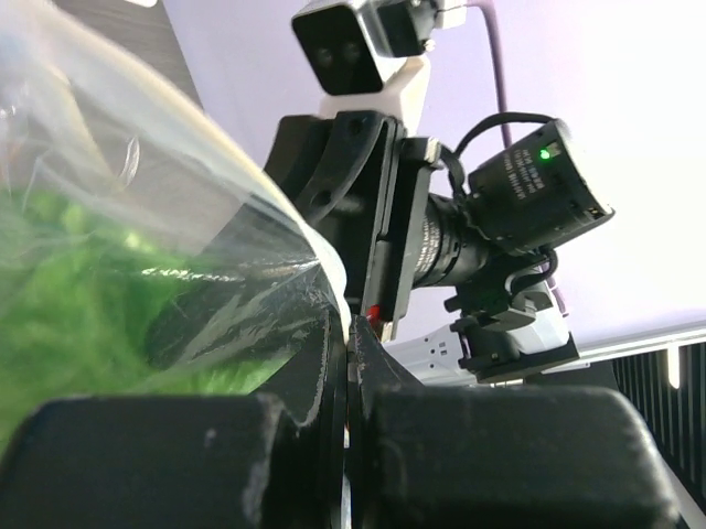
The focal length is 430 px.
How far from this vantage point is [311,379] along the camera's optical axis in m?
0.09

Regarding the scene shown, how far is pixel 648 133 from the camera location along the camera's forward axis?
0.72 metres

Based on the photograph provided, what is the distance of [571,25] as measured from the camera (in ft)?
2.20

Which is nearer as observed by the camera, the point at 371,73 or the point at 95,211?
the point at 95,211

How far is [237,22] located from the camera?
0.74 m

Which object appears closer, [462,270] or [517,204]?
[517,204]

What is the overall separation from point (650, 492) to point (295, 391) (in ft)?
0.19

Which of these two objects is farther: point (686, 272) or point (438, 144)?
point (686, 272)

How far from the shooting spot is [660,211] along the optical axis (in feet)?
2.51

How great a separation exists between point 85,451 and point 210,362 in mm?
117

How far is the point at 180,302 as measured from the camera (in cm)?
14.2

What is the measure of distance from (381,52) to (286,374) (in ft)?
0.51

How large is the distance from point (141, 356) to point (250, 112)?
731 mm

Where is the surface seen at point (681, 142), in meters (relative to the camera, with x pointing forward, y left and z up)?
(0.723, -0.553, 0.210)

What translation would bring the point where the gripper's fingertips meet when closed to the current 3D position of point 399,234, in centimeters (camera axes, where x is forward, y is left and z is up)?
(3.6, -2.3, 3.2)

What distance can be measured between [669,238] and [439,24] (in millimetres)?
792

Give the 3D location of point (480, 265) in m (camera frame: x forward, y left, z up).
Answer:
(0.266, -0.078, 0.001)

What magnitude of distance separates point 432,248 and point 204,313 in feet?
0.39

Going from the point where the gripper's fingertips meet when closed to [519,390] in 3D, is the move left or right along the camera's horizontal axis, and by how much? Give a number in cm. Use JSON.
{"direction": "right", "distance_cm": 1.7}

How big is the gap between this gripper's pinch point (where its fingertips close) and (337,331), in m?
0.03

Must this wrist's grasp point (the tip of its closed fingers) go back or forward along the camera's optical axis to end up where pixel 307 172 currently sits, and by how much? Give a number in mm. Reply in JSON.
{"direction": "forward", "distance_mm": 38}

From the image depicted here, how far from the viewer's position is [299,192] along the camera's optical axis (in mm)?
184

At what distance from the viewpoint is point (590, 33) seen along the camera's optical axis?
67.3 centimetres

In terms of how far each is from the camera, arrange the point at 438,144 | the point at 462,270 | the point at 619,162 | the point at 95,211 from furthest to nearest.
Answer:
the point at 619,162
the point at 462,270
the point at 438,144
the point at 95,211

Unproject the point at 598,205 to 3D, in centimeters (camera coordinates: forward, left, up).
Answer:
(20.2, -11.5, 2.9)

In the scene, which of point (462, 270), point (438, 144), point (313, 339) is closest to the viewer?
point (313, 339)

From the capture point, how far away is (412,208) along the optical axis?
0.18 metres
